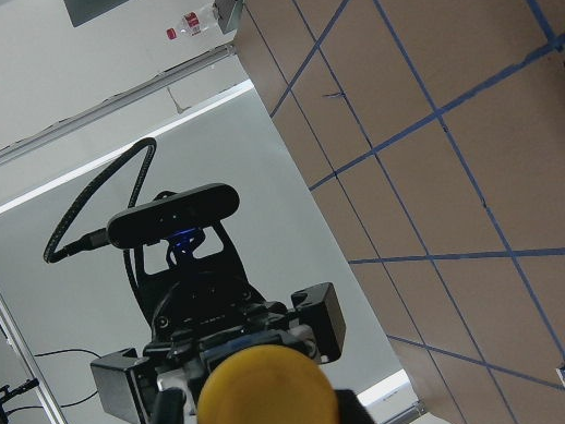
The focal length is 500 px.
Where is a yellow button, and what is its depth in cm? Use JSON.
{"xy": [267, 414], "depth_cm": 15.0}
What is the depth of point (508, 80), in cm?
60.5
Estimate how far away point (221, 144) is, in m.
2.444
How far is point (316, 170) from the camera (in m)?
1.358
